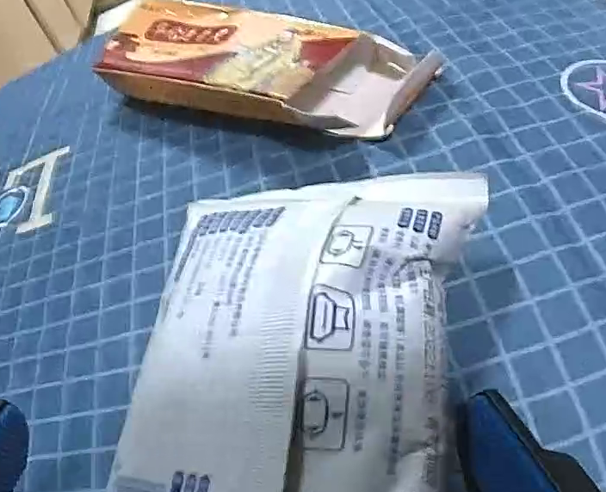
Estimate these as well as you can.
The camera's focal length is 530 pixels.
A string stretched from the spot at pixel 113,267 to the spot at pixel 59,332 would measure 3 cm.
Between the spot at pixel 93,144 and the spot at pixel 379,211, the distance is 18 cm.
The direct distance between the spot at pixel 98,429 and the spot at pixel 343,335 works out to 8 cm.
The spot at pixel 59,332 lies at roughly 17 cm from the camera.
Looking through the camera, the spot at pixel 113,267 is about 18 cm away.
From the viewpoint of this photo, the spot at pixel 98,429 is 14 cm away.
